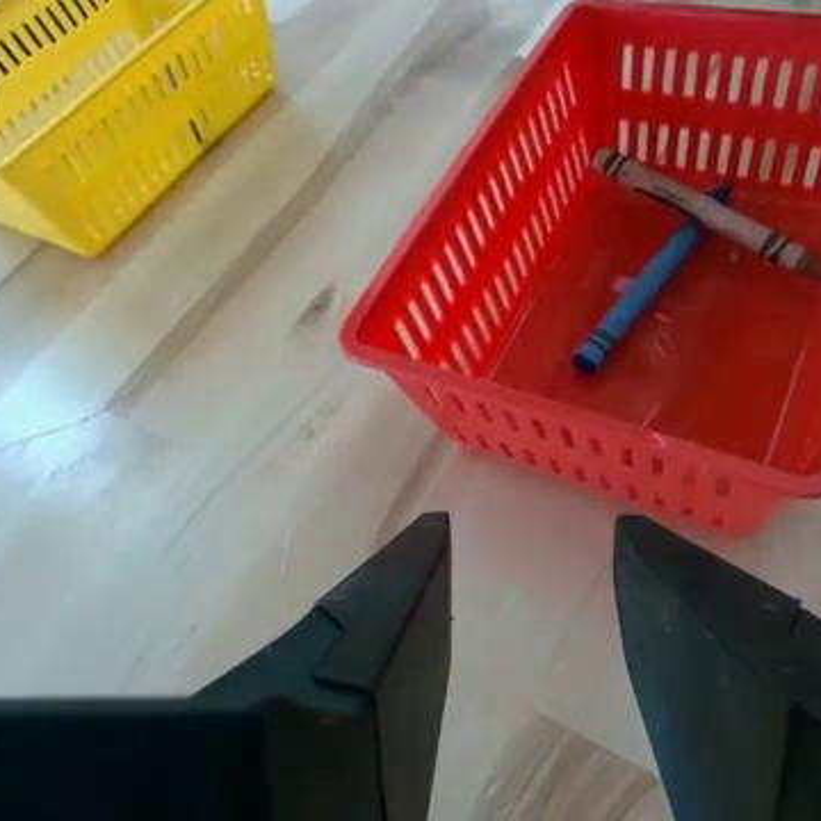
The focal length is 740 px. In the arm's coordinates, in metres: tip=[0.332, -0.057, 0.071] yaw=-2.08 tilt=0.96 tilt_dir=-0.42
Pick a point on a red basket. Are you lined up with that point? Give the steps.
Red basket: at (787, 103)
Where the gripper would land, going straight down: (556, 692)
Error right in the picture ~ 0.083 m
Error up in the picture ~ 0.157 m
Picture right, in the arm's axes = (cos(yaw), sin(yaw)) = (cos(-2.08), sin(-2.08)) = (-0.487, -0.873)
Picture up, in the arm's axes = (-sin(yaw), cos(yaw)) = (0.873, -0.487)
Move = error right * picture right + error up * picture up = 0.083 * (-0.487, -0.873) + 0.157 * (0.873, -0.487) = (0.097, -0.149) m
New position = tip + move = (0.332, -0.057) + (0.097, -0.149) = (0.429, -0.206) m
Length of the move = sqrt(0.097**2 + (-0.149)**2) = 0.178 m
Lined up (within 0.02 m)? 0.178 >= 0.02, so no
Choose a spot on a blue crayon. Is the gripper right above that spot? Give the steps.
Blue crayon: at (667, 263)
Where the gripper would land, going straight down: (556, 692)
Error right in the picture ~ 0.043 m
Error up in the picture ~ 0.122 m
Picture right, in the arm's axes = (cos(yaw), sin(yaw)) = (cos(-2.08), sin(-2.08)) = (-0.487, -0.873)
Picture up, in the arm's axes = (-sin(yaw), cos(yaw)) = (0.873, -0.487)
Move = error right * picture right + error up * picture up = 0.043 * (-0.487, -0.873) + 0.122 * (0.873, -0.487) = (0.086, -0.097) m
New position = tip + move = (0.332, -0.057) + (0.086, -0.097) = (0.418, -0.154) m
Length of the move = sqrt(0.086**2 + (-0.097)**2) = 0.130 m
Lined up (within 0.02 m)? 0.130 >= 0.02, so no
